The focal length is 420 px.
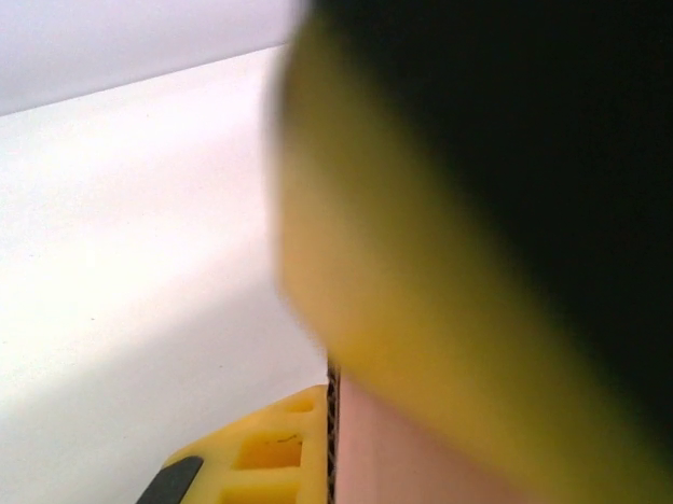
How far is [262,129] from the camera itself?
32.4 centimetres

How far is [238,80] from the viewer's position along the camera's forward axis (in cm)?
39.9

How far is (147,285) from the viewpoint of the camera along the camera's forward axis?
20.8cm

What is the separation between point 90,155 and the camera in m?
0.30

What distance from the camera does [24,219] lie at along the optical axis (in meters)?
0.25

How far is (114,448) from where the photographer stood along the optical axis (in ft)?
0.49

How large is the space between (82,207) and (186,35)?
0.897ft

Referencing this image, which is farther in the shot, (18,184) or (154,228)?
(18,184)

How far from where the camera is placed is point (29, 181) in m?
0.28

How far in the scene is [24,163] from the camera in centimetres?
29.9

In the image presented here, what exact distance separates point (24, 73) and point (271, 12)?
25.7cm

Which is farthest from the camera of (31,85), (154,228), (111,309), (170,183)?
(31,85)

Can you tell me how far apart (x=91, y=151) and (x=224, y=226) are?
0.15m

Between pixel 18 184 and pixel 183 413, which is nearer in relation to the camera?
pixel 183 413

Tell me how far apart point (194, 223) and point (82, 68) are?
0.29m

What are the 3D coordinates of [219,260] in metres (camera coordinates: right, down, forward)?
(-0.061, 0.004, 0.219)

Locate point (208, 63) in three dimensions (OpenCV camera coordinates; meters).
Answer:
(-0.145, -0.215, 0.475)
